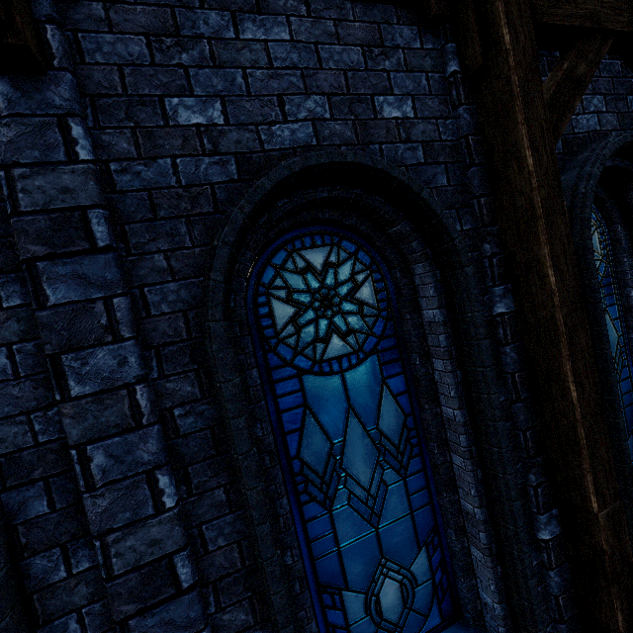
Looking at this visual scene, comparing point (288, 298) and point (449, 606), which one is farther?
point (449, 606)

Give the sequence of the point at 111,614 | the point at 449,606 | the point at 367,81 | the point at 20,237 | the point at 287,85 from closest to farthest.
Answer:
1. the point at 20,237
2. the point at 111,614
3. the point at 287,85
4. the point at 367,81
5. the point at 449,606

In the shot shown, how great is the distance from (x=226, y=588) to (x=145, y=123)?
2.80m

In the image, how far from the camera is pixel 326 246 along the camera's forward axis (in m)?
2.60

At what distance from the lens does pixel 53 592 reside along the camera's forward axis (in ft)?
5.39

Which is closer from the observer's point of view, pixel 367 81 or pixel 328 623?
pixel 367 81

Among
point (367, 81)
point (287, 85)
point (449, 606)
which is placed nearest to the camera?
point (287, 85)

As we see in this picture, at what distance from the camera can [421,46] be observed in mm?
2471

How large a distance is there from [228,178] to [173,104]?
1.69ft

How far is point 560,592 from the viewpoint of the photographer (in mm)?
2674

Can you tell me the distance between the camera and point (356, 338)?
2.66m

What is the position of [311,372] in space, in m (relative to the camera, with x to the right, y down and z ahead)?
(-0.04, 0.45, 2.53)

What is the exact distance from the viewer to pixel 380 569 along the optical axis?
2.67 meters

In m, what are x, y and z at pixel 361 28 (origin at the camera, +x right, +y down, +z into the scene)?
(0.33, -2.10, 2.31)

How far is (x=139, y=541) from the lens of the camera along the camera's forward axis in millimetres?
1714

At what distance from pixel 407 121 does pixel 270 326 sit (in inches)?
74.3

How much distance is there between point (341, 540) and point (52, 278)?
2717mm

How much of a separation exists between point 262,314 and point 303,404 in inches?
30.6

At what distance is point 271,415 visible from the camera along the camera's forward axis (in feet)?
7.94

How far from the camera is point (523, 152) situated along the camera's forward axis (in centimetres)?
225

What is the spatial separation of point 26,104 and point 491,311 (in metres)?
3.25

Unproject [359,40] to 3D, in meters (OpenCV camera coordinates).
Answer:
(0.31, -2.01, 2.30)
